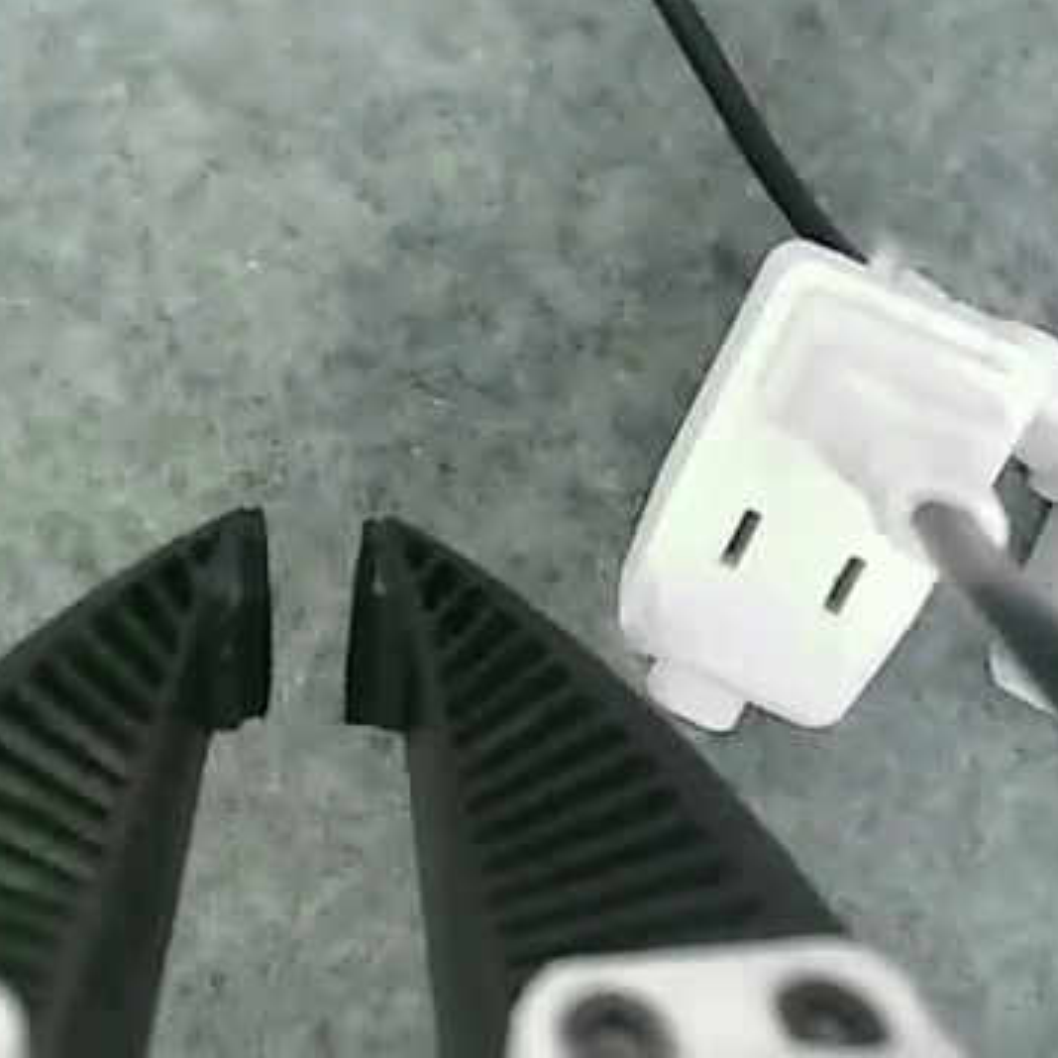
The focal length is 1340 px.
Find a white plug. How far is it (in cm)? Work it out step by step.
Pixel: (860, 390)
Edge pixels: (715, 726), (932, 293)
Size in the image = √((932 − 715)² + (726 − 293)²) = 484 px
Actual size ≈ 5.8 cm
Distance from the camera = focal length × actual size ÷ size in the image = 1340 × 5.8 ÷ 484 = 16.1 cm
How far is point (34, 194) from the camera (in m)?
0.17
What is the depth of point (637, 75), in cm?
17.8
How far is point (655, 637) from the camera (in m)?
0.16
